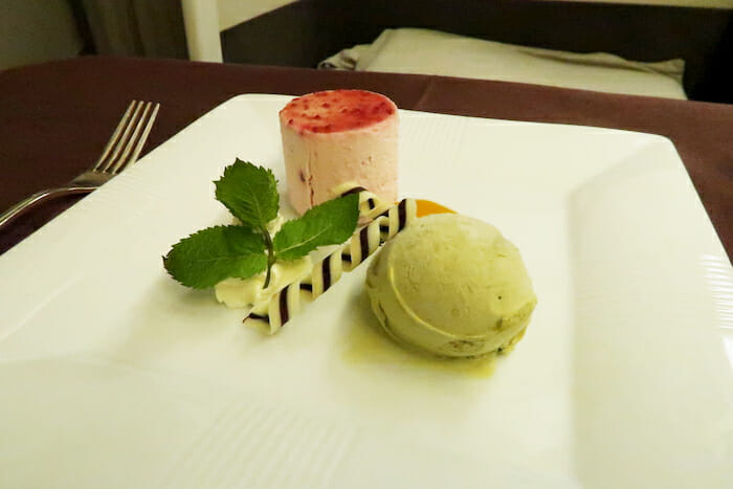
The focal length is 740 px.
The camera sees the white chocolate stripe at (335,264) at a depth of 236 mm.
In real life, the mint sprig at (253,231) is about 66 mm long.
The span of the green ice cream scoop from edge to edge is 50 mm.
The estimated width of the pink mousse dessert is 47 mm.
